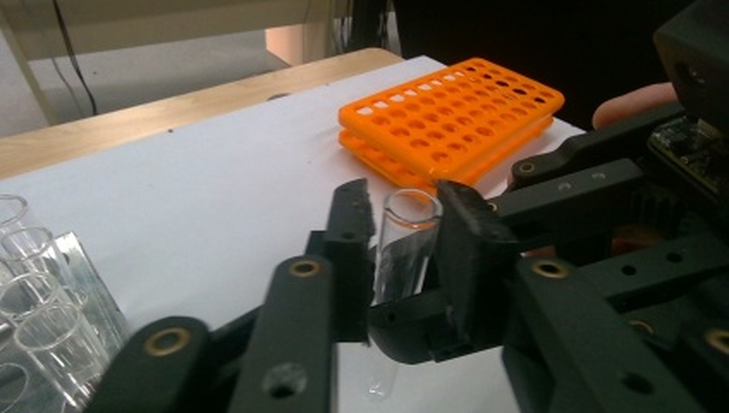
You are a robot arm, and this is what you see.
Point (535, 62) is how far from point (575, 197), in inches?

42.8 inches

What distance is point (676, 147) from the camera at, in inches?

4.1 inches

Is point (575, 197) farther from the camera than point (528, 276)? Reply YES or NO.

YES

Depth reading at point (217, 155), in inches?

13.7 inches

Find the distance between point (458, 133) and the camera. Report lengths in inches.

13.0 inches

